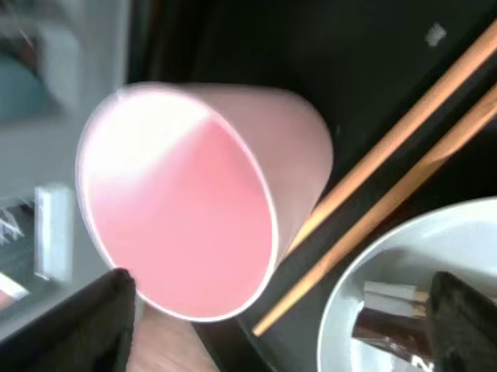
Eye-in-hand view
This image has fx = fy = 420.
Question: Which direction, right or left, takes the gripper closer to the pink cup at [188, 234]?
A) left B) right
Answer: A

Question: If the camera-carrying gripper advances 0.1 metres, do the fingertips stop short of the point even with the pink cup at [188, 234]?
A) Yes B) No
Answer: B

